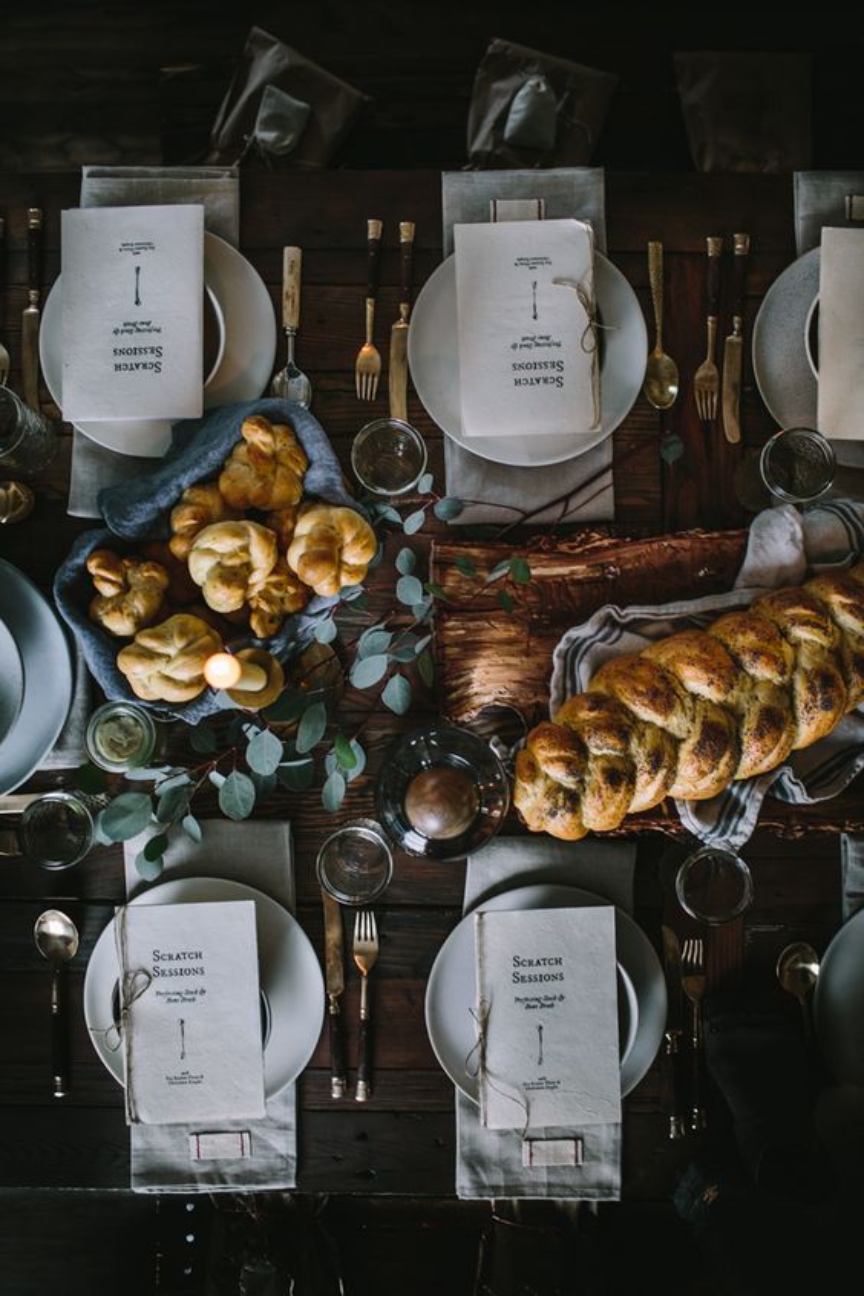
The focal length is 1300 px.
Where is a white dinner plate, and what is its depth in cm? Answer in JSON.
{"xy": [463, 988], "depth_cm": 146.9}
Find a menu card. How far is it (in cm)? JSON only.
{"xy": [547, 1017], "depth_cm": 143.5}
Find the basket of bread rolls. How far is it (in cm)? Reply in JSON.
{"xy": [213, 556], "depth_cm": 131.5}
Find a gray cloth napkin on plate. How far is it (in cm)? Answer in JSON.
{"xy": [279, 1123], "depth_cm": 148.0}
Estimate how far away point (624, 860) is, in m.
1.49
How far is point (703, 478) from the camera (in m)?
1.51
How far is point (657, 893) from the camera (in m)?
1.50
